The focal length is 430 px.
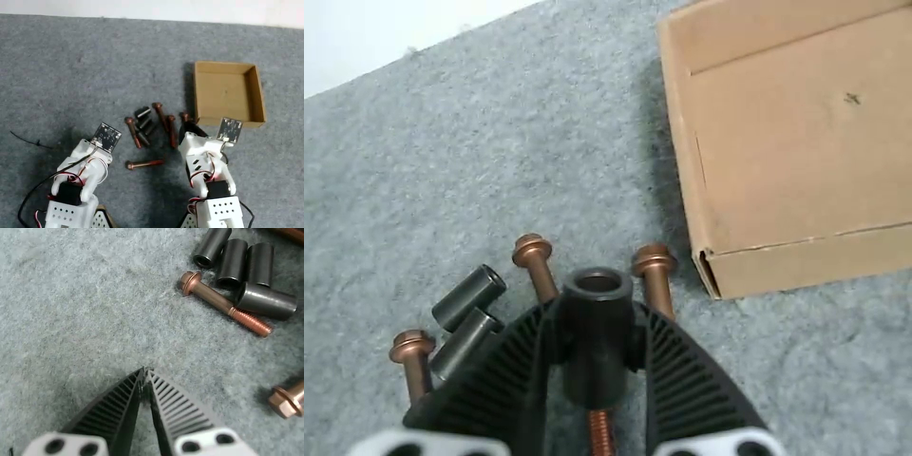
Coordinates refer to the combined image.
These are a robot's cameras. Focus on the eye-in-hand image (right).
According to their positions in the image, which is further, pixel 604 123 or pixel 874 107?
pixel 604 123

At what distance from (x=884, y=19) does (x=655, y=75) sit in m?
0.130

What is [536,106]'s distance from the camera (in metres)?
0.304

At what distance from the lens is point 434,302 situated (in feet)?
0.772

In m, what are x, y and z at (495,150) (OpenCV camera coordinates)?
(-0.084, -0.053, 0.292)

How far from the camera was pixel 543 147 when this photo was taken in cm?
27.6

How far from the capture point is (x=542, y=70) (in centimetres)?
32.7

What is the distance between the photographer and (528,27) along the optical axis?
0.374 metres

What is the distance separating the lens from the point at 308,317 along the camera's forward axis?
26.5cm

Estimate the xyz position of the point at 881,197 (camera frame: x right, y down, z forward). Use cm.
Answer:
(10.9, -1.3, 17.8)

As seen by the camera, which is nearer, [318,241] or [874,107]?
[874,107]

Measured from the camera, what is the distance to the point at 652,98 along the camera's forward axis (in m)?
0.265

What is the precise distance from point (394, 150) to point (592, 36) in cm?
17.8

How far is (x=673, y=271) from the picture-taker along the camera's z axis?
0.634 ft

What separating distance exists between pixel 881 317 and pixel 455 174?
257 millimetres

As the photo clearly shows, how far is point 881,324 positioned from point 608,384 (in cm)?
10.2

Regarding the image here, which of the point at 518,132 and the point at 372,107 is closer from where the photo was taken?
the point at 518,132
